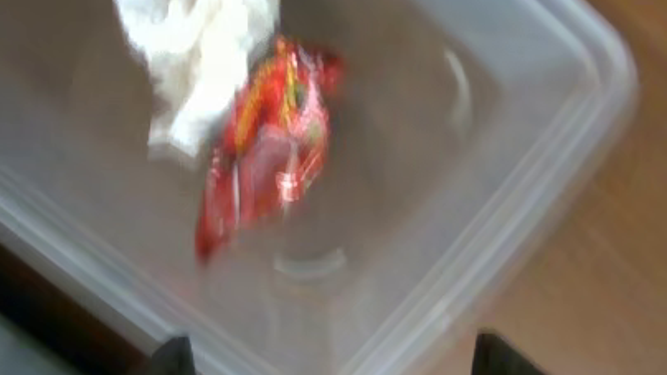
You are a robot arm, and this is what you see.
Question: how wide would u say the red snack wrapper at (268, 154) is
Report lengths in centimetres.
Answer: roughly 4.9cm

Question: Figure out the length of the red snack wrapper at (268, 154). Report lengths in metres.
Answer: roughly 0.091m

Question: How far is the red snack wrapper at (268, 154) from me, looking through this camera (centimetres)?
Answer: roughly 24.1cm

